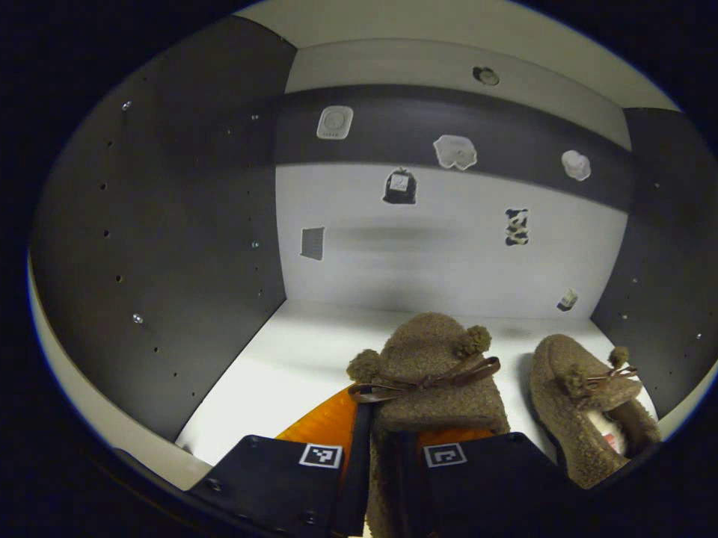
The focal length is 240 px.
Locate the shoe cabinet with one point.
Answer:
[159, 247]

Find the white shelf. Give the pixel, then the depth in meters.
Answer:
[280, 365], 0.225 meters

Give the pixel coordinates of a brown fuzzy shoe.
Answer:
[429,381]

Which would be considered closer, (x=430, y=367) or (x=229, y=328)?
(x=430, y=367)

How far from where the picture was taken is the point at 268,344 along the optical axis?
0.256 metres

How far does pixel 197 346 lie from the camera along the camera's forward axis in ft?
0.546

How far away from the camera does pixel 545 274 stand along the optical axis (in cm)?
25.8

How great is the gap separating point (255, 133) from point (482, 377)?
300mm

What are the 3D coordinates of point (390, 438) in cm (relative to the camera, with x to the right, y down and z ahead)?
(1.1, 8.1, 7.6)

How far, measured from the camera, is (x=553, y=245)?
0.775 ft

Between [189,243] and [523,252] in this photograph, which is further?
[523,252]

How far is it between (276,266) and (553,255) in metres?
0.379

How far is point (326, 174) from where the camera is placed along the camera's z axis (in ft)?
0.826

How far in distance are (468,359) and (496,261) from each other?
0.684ft

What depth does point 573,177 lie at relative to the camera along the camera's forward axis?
184mm

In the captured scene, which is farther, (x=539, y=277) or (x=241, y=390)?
(x=539, y=277)

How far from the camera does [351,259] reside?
303 mm

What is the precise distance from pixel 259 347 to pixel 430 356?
0.686 feet

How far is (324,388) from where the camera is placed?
0.658 feet

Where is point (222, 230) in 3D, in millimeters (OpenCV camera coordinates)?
(-128, -41, 195)
